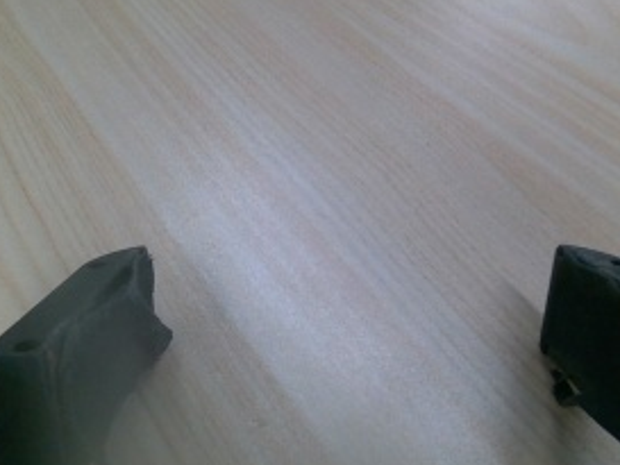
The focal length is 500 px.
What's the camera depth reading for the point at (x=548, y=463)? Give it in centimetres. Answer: 9.2 centimetres
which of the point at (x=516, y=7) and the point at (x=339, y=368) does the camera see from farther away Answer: the point at (x=516, y=7)
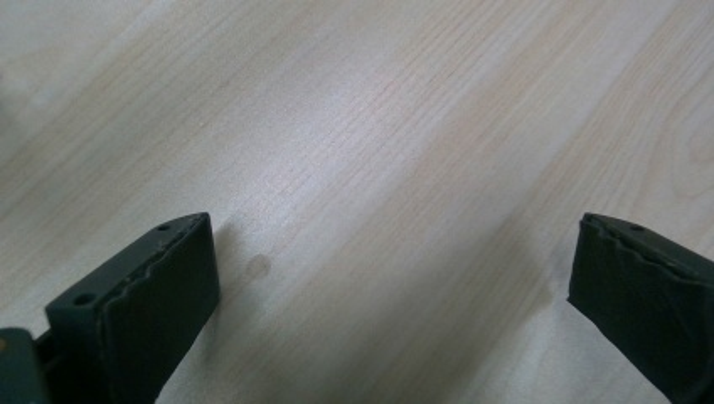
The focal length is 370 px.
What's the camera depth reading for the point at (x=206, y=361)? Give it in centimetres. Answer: 9.2 centimetres
